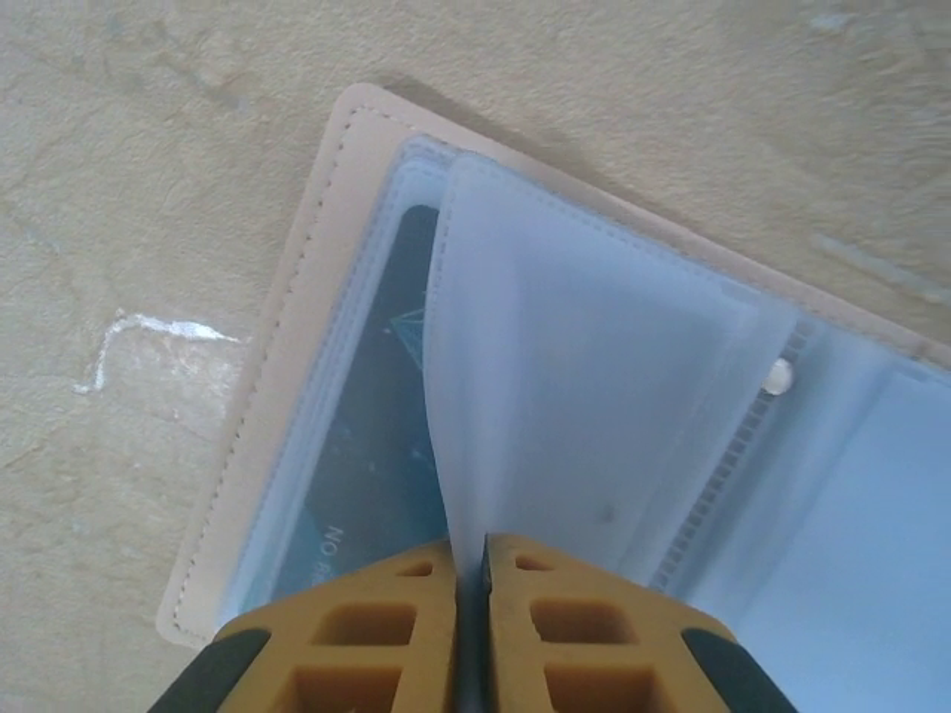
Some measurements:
which object is farther from the fingertips, the white scuff seen at (184, 330) or the dark teal credit card seen at (390, 415)? just the name please.
The white scuff

Which object has the larger distance to the gripper's fingertips, the thin translucent sleeve seen at (595, 372) or the small white stud seen at (776, 376)?
The small white stud

If the fingertips moved straight toward the small flat beige card holder seen at (283, 372) and could travel 6 cm, would they fall short of it? Answer yes or no.
No

